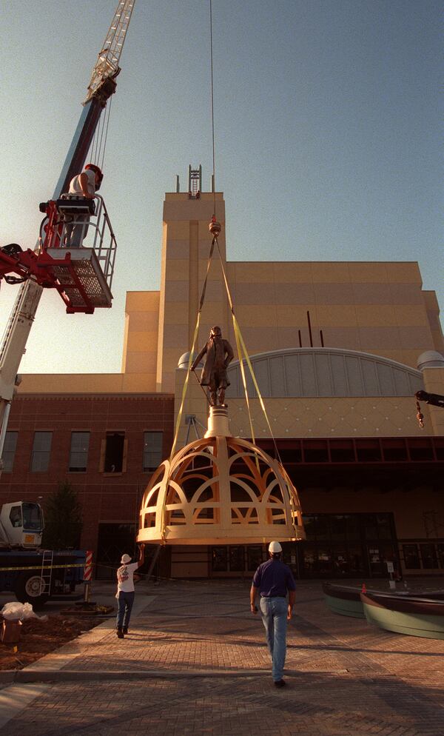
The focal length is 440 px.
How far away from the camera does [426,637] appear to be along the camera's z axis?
31.0ft

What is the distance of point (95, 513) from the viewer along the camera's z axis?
2762 cm

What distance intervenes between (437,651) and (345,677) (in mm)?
2817

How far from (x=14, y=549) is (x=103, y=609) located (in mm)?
6058

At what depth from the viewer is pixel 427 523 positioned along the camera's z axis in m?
27.7

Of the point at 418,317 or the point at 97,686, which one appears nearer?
the point at 97,686

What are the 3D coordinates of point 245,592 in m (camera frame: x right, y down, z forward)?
(1.07, 10.27, 20.25)

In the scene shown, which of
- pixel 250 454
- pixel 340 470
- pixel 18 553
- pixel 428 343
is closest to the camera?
pixel 250 454

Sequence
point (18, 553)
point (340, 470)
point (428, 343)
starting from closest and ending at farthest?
point (18, 553), point (340, 470), point (428, 343)

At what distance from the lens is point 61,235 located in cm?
1376

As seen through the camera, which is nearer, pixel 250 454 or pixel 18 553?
pixel 250 454

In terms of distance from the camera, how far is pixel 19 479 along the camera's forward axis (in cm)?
2831

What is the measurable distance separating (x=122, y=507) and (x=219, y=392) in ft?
76.5

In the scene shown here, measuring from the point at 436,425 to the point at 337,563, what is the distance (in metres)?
10.2

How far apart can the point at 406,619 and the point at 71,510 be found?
20.2m

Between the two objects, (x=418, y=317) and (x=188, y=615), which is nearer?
(x=188, y=615)

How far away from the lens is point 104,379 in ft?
135

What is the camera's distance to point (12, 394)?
14898 millimetres

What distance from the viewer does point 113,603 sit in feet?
52.2

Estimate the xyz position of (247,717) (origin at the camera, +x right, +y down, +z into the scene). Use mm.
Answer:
(287, 3937, 4984)

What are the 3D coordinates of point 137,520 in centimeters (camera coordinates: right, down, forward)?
(-520, 932, 2714)

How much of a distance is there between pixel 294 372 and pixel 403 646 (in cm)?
2030

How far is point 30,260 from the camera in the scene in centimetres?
1277
